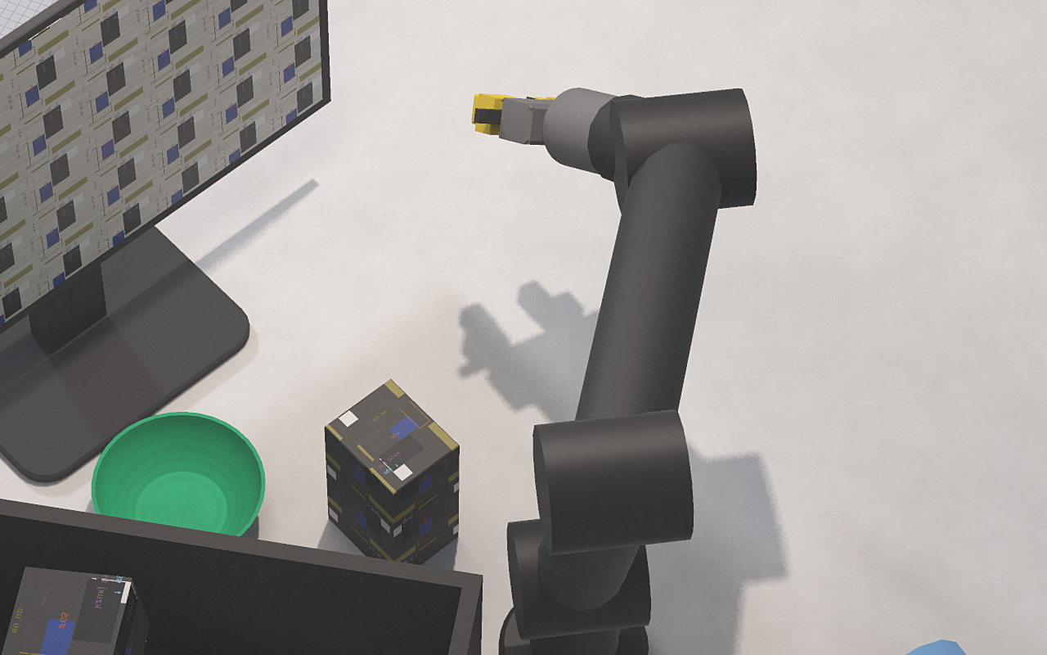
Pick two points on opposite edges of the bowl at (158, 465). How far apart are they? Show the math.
Actual size ≈ 12.5 cm
Edges: (100, 456), (264, 482)
Size in the image = √((264 − 100)² + (482 − 456)²) = 166 px
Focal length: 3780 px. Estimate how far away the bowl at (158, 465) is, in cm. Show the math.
Depth = focal length × actual size / size in the image = 3780 × 12.5 / 166 = 284.6 cm
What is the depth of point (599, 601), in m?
2.625
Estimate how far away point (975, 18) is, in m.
3.141
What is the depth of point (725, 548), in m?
2.852
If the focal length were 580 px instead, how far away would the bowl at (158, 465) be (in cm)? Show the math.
Depth = focal length × actual size / size in the image = 580 × 12.5 / 166 = 43.7 cm
